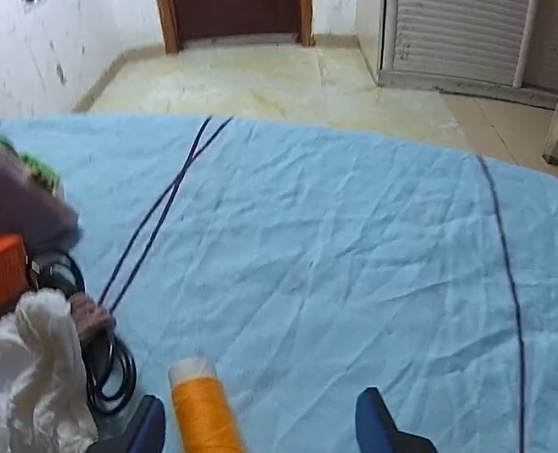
am i right that the surface at x=157, y=62 is further from camera than the surface at x=287, y=87
Format: JSON -> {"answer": true}
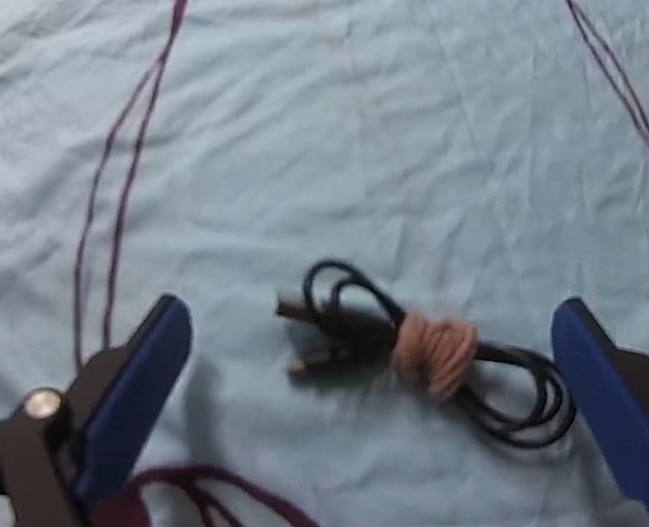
am i right that the surface at x=57, y=0 is further from camera than the surface at x=403, y=305
Format: JSON -> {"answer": true}
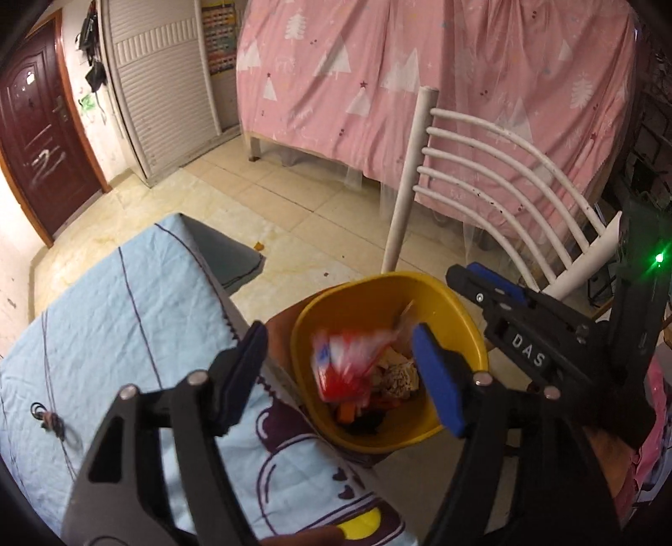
am i right that the light blue cloth at x=126, y=315 is further from camera than the white slatted chair at x=483, y=168
Format: JSON -> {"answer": false}
